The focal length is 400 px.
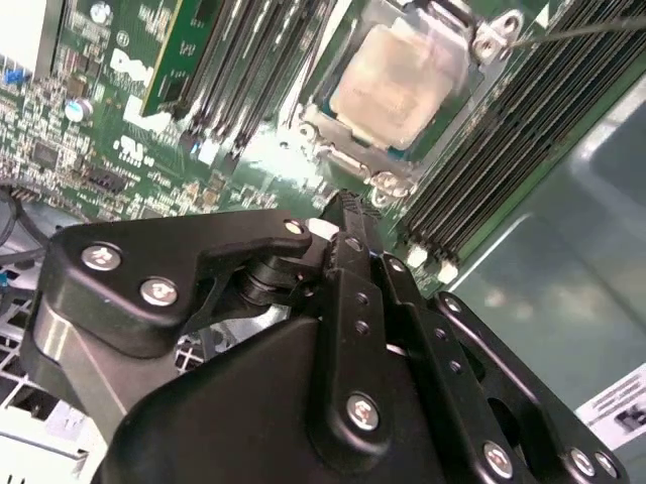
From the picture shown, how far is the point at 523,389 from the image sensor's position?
9.5cm

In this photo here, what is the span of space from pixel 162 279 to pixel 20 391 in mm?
190

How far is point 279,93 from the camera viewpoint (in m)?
0.180

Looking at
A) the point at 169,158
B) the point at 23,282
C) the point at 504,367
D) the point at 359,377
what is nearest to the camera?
the point at 359,377

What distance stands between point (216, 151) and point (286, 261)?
0.091 metres

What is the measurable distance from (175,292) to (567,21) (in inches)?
7.25

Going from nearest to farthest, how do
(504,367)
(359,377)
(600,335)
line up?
(359,377) < (504,367) < (600,335)

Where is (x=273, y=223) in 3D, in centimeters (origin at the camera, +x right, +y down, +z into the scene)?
(-1.3, -0.5, 11.3)

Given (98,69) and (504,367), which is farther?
(98,69)

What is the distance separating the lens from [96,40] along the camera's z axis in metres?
0.171

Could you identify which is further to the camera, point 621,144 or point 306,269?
point 621,144

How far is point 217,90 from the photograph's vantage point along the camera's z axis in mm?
178

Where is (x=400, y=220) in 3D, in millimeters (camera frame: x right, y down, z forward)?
(42, -11, 213)

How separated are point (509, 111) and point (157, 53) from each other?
15.9cm

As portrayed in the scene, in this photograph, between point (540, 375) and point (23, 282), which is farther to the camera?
point (23, 282)

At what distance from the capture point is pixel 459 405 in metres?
0.073

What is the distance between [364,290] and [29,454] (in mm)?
211

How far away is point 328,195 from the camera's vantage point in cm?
20.7

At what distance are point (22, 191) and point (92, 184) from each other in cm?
3.9

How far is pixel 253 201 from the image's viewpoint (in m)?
0.211

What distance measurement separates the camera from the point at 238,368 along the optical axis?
67 mm

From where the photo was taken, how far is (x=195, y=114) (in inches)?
7.17

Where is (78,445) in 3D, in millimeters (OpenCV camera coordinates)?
(-120, 102, 196)
